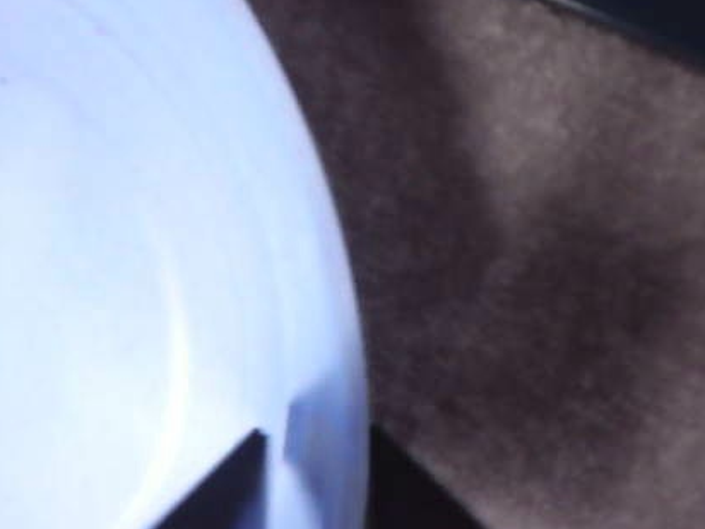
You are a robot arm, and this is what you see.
[request] What's the depth to the plate at column 9, row 288? (Unit: cm) No need to be exact. Number only.
[reply] 14
[request] What's the depth to pixel column 591, row 483? (Unit: cm) No need to be exact. Number only.
[reply] 12
[request] What's the depth to pixel column 510, row 79? (Unit: cm) No need to be exact. Number only.
[reply] 11
[request] What's the depth to pixel column 250, row 406? (Unit: cm) No need to be exact. Number only.
[reply] 13
[request] What's the depth to pixel column 491, row 356? (Unit: cm) No need to be exact. Number only.
[reply] 12
[request] What's the depth to pixel column 180, row 324? (Unit: cm) No need to be exact. Number only.
[reply] 13
[request] Tell me how far into the scene pixel column 468, row 245 sits, measured from the camera. (Unit: cm) No need to be exact. Number only.
[reply] 12
[request] From the camera's point of view, is pixel column 307, row 23 more than 21 cm away?
[reply] No
